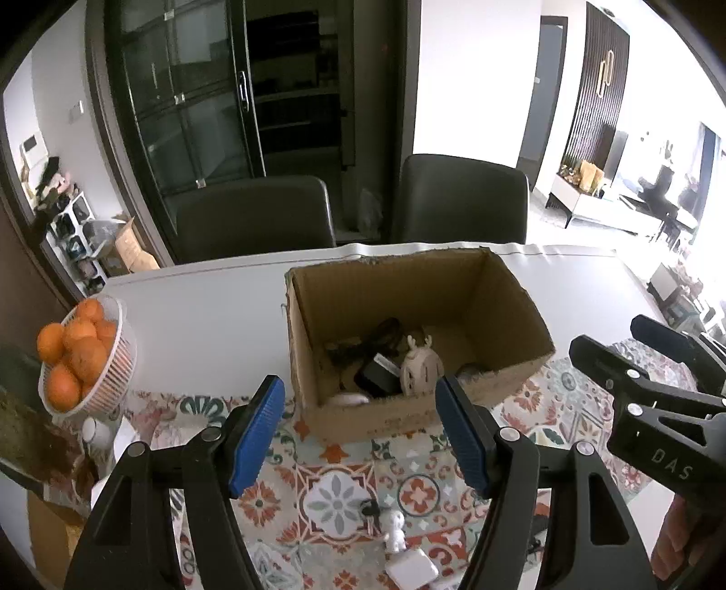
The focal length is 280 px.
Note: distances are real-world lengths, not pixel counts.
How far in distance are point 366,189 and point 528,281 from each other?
124.3cm

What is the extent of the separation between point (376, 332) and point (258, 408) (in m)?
0.271

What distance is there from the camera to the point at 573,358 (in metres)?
0.117

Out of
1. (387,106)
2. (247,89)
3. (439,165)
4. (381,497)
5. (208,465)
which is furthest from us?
(387,106)

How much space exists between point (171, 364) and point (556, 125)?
313.7 centimetres

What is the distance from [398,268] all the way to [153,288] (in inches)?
20.24

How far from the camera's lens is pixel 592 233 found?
1.972 m

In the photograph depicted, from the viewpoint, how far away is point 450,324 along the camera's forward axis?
0.395m

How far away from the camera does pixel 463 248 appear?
29.1 centimetres

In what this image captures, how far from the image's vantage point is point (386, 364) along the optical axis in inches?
12.91

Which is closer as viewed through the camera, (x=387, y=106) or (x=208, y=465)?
(x=208, y=465)

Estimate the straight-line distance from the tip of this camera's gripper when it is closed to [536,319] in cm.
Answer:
20.6

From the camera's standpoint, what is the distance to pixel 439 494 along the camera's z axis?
0.855 ft

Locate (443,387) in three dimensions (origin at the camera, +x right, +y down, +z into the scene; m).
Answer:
(0.034, 0.032, 0.106)

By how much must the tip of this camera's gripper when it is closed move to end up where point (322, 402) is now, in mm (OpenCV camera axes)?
(-44, 77, 188)

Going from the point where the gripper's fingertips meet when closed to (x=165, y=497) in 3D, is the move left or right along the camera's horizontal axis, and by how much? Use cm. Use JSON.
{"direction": "left", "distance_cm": 6.2}

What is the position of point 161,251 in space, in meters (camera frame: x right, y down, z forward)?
(-1.258, -0.362, 1.417)

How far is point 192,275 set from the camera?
49.6cm

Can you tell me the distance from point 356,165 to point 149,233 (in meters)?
1.293

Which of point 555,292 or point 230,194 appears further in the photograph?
point 230,194

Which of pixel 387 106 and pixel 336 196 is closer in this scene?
pixel 387 106

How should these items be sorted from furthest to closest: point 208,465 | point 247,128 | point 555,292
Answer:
point 247,128
point 555,292
point 208,465

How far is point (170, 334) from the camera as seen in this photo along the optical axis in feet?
1.321

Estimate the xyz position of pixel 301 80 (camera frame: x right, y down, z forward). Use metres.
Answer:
(-0.579, -2.284, 2.057)

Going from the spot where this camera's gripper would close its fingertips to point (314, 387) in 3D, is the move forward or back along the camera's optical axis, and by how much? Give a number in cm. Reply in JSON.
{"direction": "forward", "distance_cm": 16.7}

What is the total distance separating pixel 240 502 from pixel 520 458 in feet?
1.061

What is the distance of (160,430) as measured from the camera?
243 mm
